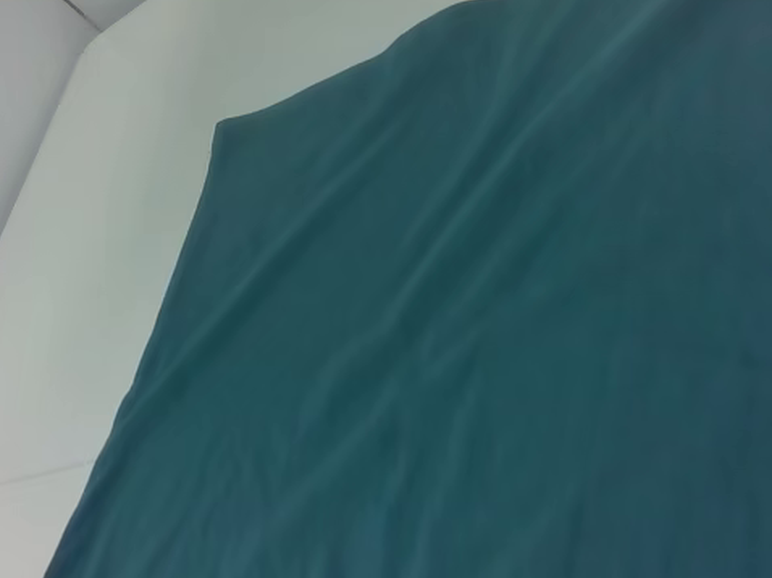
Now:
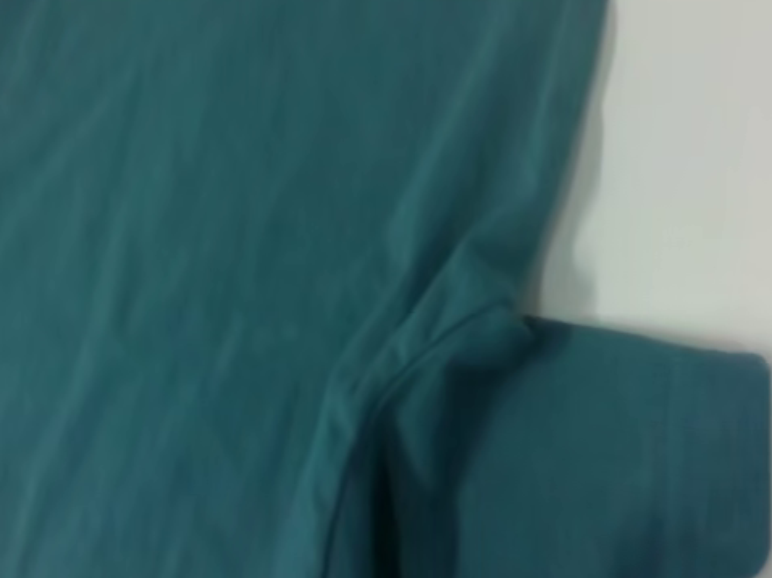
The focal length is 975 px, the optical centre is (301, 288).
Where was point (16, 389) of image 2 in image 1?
out of view
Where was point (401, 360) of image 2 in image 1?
out of view
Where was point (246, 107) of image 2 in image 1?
[714, 544]
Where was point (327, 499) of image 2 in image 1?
out of view
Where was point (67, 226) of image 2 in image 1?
out of view
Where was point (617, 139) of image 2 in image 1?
out of view
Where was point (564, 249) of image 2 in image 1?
out of view
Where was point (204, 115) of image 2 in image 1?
[664, 545]
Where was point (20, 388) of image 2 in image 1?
out of view
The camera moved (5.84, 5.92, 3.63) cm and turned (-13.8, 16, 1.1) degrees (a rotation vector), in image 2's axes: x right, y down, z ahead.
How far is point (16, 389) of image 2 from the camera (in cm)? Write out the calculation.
Same point in image 1: out of view, so can't triangulate
Depth by eye ~ 33.1 cm
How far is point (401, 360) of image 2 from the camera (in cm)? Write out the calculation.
Same point in image 1: out of view, so can't triangulate
Depth by eye ~ 26.1 cm
